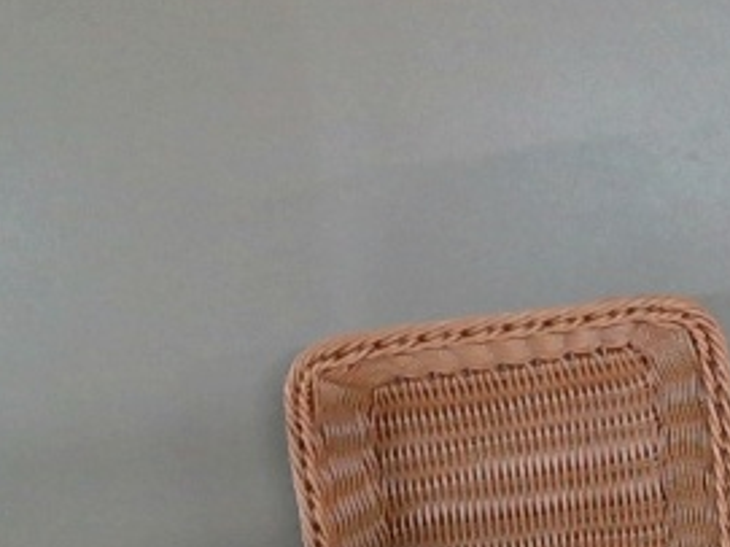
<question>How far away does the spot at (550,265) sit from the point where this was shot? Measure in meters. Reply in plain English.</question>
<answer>From where the picture was taken, the spot at (550,265) is about 0.604 meters away.</answer>
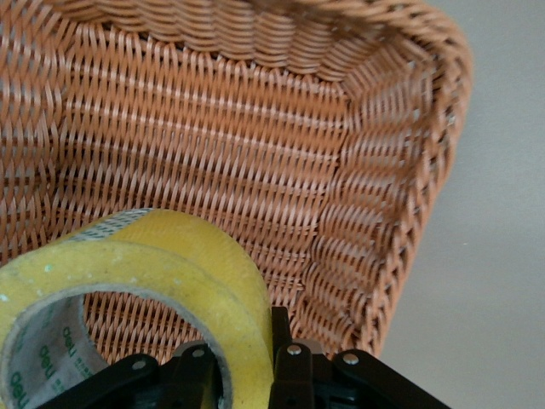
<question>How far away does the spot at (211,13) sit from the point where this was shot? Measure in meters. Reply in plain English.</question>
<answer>From where the picture was taken, the spot at (211,13) is about 0.164 meters away.</answer>
